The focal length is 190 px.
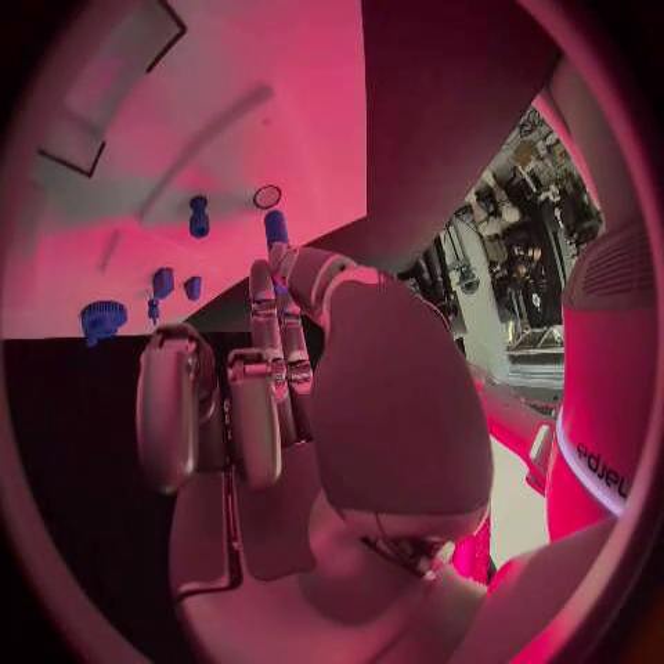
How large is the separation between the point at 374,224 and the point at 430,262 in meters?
0.391

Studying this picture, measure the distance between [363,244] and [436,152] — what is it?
0.558 ft

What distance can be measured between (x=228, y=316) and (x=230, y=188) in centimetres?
29.6

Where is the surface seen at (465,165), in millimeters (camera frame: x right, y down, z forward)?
(170, -165, 159)

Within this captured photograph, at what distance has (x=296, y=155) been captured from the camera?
0.348ft

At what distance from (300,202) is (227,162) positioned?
7.7cm

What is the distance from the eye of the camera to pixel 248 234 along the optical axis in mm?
159

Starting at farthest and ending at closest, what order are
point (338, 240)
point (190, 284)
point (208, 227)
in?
point (338, 240), point (190, 284), point (208, 227)

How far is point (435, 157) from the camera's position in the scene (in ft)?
0.471

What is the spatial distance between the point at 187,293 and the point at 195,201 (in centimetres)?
10.9

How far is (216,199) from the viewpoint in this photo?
0.341ft

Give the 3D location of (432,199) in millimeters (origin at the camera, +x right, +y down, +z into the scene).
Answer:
(152, -154, 223)

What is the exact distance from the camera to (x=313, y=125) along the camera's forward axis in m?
0.089

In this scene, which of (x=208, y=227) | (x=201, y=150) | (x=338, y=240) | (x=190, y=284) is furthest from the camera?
(x=338, y=240)

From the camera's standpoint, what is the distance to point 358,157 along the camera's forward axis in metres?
0.126

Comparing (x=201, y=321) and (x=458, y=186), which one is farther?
(x=201, y=321)

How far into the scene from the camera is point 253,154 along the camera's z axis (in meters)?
0.090

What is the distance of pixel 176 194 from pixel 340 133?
4.45 inches

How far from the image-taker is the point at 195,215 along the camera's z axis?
9.3cm

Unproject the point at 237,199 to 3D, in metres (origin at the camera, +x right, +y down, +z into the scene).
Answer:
(-0.066, -0.077, 0.114)

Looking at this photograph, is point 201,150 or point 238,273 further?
point 238,273

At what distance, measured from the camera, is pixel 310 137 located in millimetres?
97

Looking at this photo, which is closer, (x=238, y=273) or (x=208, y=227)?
(x=208, y=227)
